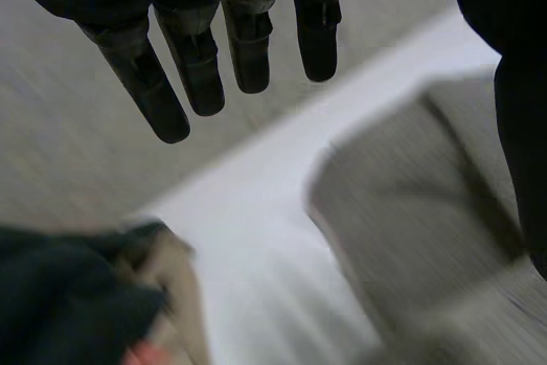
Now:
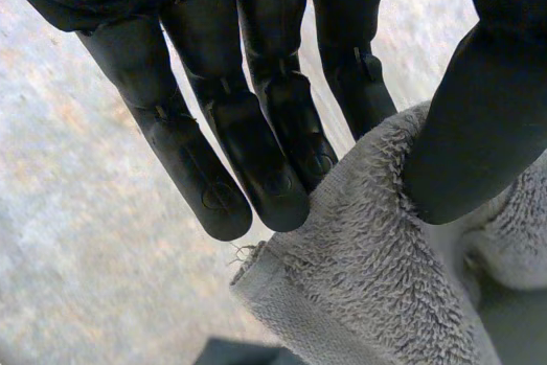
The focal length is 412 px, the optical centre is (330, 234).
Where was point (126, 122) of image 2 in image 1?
out of view
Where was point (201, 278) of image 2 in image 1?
[21, 153]
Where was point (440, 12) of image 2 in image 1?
out of view
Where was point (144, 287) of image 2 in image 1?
out of view
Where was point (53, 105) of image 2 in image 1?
out of view
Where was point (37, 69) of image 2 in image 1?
out of view
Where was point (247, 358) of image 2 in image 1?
[0, 243]
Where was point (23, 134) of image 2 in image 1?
out of view
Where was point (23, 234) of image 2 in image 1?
out of view
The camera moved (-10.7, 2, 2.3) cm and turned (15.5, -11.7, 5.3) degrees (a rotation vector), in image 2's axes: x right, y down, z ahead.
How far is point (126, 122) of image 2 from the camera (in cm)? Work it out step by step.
Same point in image 1: out of view, so can't triangulate
Depth ≈ 55.5 cm
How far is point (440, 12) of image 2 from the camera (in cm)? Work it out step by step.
Same point in image 1: out of view, so can't triangulate
Depth ≈ 69.6 cm
